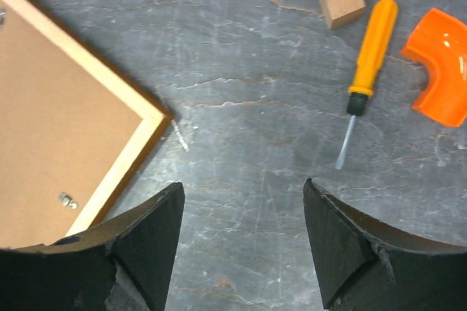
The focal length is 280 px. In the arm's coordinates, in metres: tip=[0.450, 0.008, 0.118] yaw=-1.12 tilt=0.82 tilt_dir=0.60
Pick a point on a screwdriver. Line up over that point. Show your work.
Screwdriver: at (380, 28)
Spot straight below the gripper: (263, 165)
Offset right in the image ≈ 0.091 m
Offset up in the image ≈ 0.107 m
Image right, in the arm's axes = (cos(yaw), sin(yaw)) = (cos(-1.12), sin(-1.12)) = (0.436, -0.900)
Image up, in the arm's axes = (-sin(yaw), cos(yaw)) = (0.900, 0.436)
Move = offset right × image right + offset up × image up = 0.091 × (0.436, -0.900) + 0.107 × (0.900, 0.436) = (0.136, -0.035) m
New position = tip + move = (0.450, 0.008) + (0.136, -0.035) = (0.586, -0.027) m
Length of the move = √(0.136² + (-0.035)²) = 0.140 m
Lined up already (within 0.02 m)? 0.140 ≥ 0.02, so no
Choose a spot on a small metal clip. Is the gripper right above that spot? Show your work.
Small metal clip: at (0, 17)
Spot straight below the gripper: (263, 165)
Offset right in the image ≈ -0.266 m
Offset up in the image ≈ 0.148 m
Image right, in the arm's axes = (cos(yaw), sin(yaw)) = (cos(-1.12), sin(-1.12)) = (0.436, -0.900)
Image up, in the arm's axes = (-sin(yaw), cos(yaw)) = (0.900, 0.436)
Move = offset right × image right + offset up × image up = -0.266 × (0.436, -0.900) + 0.148 × (0.900, 0.436) = (0.017, 0.304) m
New position = tip + move = (0.450, 0.008) + (0.017, 0.304) = (0.467, 0.312) m
Length of the move = √(0.017² + 0.304²) = 0.304 m
Lined up (within 0.02 m)? 0.304 ≥ 0.02, so no
